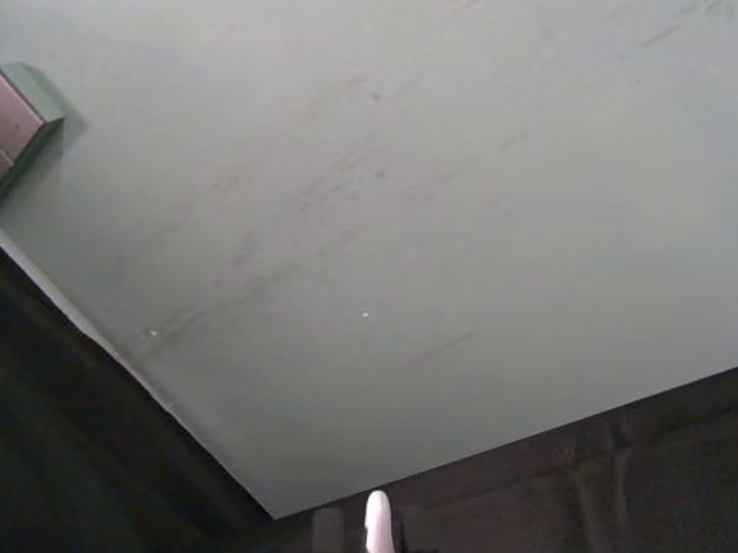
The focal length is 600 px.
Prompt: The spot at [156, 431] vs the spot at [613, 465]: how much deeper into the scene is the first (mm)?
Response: 566

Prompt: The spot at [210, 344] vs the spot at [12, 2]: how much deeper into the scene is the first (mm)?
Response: 183

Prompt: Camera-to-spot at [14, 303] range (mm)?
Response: 877

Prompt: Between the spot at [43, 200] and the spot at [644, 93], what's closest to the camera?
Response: spot at [644, 93]

